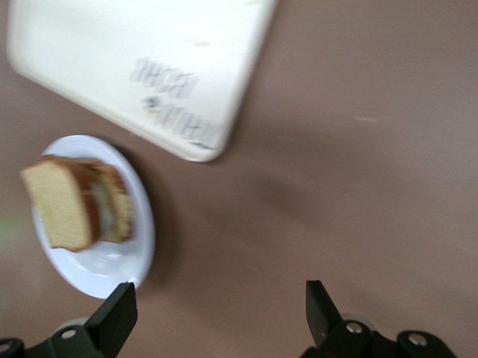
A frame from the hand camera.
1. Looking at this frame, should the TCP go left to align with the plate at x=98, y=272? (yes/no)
yes
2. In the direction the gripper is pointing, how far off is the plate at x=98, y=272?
around 22.2 centimeters
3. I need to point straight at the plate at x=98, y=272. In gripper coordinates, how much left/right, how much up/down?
left by 18.2 centimeters, down by 9.3 centimeters
